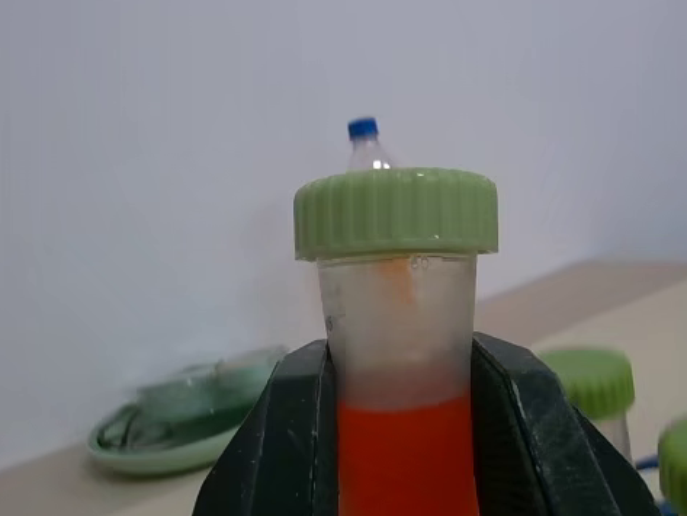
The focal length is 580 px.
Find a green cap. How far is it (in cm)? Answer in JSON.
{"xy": [398, 210], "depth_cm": 8.0}
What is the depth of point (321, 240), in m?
0.084
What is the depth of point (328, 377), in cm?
8.8
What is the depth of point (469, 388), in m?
0.090
